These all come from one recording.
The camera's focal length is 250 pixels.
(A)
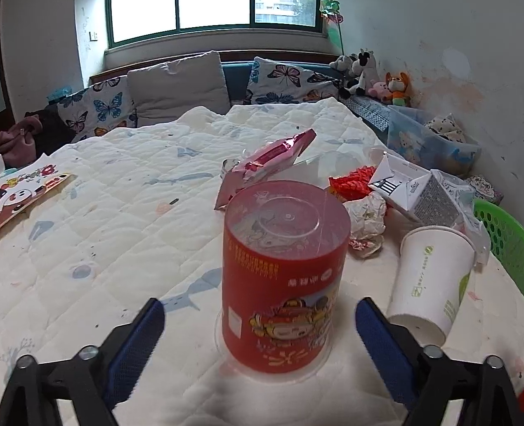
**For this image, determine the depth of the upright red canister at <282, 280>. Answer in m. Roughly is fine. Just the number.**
0.10

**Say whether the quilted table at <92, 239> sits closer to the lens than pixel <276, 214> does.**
nope

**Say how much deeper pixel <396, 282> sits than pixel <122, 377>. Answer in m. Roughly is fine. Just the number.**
0.12

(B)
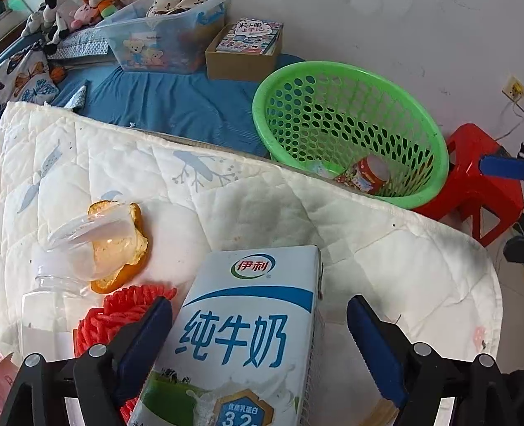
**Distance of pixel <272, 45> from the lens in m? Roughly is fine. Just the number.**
0.69

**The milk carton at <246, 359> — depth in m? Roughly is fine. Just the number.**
0.08

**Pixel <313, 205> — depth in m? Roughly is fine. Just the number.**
0.19

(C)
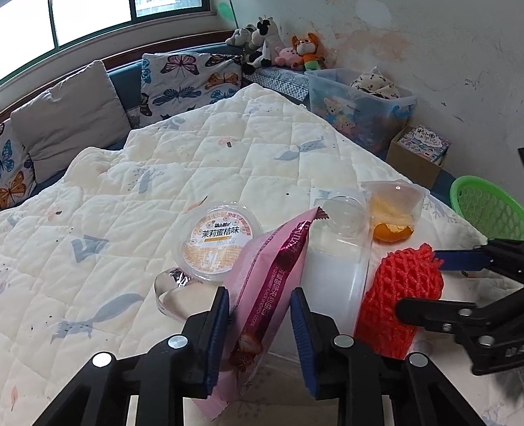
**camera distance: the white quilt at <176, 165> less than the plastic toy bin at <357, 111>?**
yep

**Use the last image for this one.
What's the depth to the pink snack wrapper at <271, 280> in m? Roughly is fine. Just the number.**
0.12

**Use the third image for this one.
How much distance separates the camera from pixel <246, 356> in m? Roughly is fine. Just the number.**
0.10

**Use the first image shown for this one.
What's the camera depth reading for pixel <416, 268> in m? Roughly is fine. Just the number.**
0.16

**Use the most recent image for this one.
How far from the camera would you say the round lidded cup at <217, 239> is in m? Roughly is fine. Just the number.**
0.19

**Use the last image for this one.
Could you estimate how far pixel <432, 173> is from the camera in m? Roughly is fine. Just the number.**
0.74

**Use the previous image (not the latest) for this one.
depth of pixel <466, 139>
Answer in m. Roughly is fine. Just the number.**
0.59

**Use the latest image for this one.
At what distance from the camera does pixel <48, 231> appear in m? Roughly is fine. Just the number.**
0.24

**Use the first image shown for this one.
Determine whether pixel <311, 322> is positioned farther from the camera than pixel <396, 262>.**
nope

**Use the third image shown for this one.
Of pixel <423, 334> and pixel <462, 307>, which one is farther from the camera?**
pixel <423, 334>

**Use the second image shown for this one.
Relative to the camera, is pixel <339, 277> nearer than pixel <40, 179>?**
yep

